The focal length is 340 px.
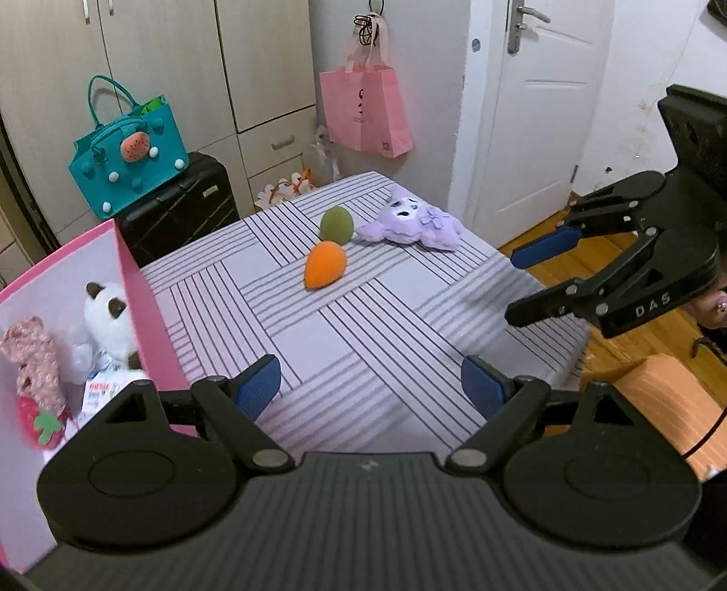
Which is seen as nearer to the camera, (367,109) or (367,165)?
(367,109)

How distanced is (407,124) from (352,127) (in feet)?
0.596

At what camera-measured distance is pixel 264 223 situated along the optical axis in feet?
1.369

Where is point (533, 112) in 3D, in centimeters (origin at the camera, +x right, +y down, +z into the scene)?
(52.8, -53.6, 88.9)

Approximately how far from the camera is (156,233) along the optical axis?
0.749 metres

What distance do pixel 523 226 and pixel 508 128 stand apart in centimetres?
58.1

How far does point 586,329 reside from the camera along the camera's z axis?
30.0 centimetres

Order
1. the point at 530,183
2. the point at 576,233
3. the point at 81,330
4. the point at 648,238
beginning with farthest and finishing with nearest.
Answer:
the point at 530,183 > the point at 81,330 > the point at 576,233 > the point at 648,238

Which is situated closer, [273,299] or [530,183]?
[273,299]

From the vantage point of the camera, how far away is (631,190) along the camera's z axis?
177 mm

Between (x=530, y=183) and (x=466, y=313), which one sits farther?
(x=530, y=183)

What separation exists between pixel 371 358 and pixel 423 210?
0.183 metres

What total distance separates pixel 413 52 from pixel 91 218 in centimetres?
101.2

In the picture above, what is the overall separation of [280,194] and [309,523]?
124.8 cm

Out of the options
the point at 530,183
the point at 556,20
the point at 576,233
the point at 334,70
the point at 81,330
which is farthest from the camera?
the point at 530,183

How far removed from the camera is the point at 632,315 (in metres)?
0.123

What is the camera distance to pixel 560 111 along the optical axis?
97.1 centimetres

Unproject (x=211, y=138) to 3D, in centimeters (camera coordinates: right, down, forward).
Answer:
(-49.6, -45.6, 93.2)

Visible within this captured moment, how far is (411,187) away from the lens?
1.010m

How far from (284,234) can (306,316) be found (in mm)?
132

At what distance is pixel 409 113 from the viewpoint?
0.847 meters

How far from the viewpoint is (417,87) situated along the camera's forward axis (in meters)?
0.777

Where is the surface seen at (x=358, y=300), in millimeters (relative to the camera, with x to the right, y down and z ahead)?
(-8, 18, 331)
